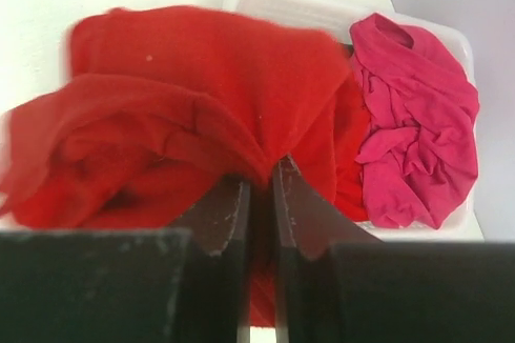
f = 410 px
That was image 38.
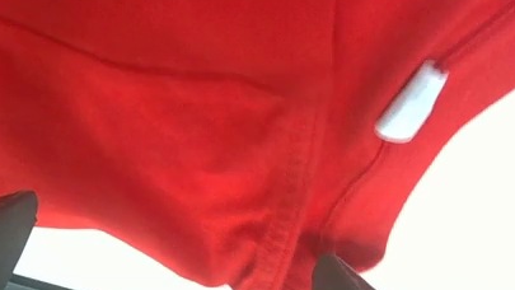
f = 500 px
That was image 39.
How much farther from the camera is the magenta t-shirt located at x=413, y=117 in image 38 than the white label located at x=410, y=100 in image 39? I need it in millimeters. 332 millimeters.
